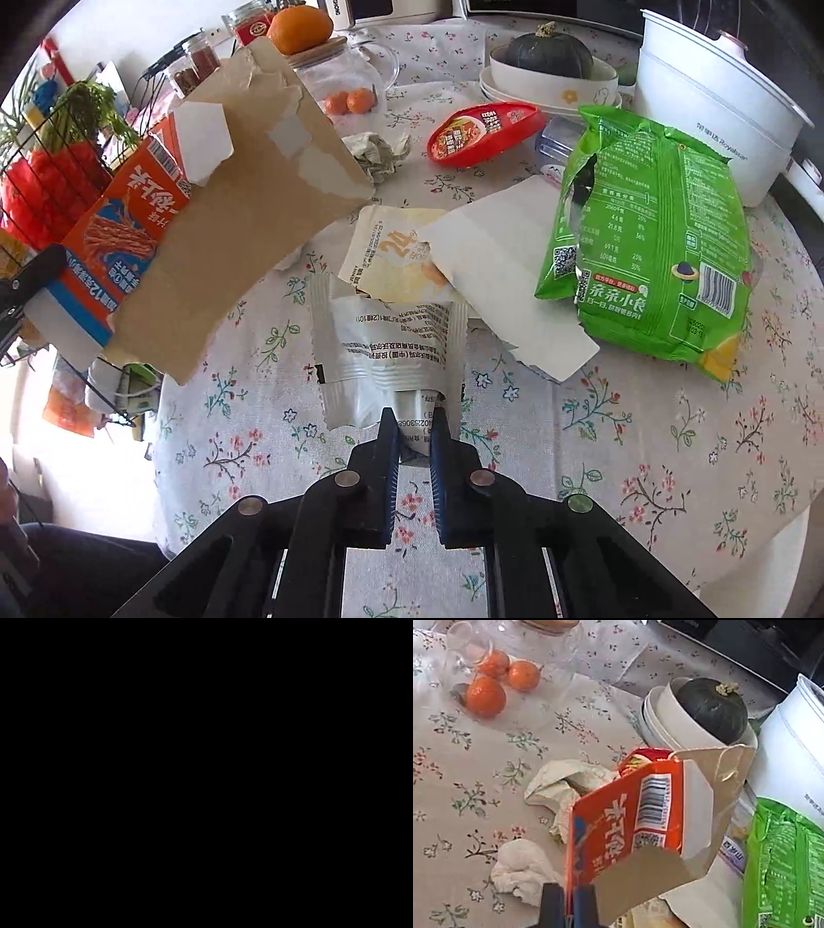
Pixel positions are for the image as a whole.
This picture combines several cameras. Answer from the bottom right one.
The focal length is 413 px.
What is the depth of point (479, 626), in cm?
36.9
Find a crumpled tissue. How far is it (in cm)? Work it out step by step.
Position in the image: (525, 872)
Edge pixels: (501, 893), (543, 851)
Size in pixels = √((543 − 501)² + (893 − 851)²) = 59 px
Actual size ≈ 4.4 cm
Depth = focal length × actual size / size in pixels = 413 × 4.4 / 59 = 30.8 cm
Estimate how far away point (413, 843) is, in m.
0.285
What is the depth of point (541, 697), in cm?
49.3
